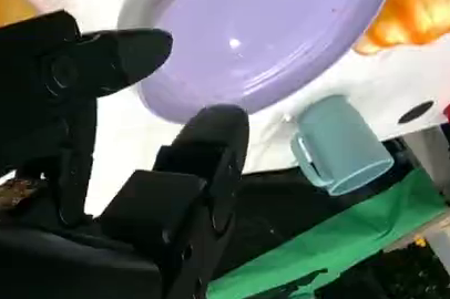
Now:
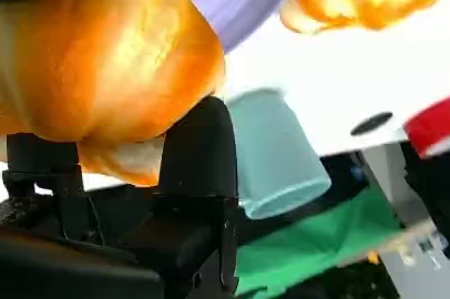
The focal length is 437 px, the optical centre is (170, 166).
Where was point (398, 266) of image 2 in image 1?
[446, 246]
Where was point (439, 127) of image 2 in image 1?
out of view
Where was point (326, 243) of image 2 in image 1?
[379, 223]
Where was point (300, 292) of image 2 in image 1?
[352, 280]
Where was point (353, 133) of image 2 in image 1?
[400, 121]
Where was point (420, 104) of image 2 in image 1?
out of view
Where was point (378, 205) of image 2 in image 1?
[424, 185]
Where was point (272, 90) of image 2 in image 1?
[339, 94]
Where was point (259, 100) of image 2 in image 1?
[330, 102]
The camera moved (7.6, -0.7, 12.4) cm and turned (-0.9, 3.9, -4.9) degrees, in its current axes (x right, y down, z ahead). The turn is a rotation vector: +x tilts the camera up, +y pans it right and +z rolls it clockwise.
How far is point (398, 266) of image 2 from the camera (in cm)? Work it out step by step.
Match in image 1: (446, 246)
Lens distortion: small
With the camera's turn undone = (446, 246) rotated by (0.9, -3.9, 4.9) degrees = (398, 257)
Disparity in y = 257 − 266 = -9 px, too small to triangulate
Estimated depth ≈ 249.9 cm
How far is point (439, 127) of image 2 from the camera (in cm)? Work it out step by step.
Match in image 1: out of view, so can't triangulate
Estimated depth ≈ 56.9 cm
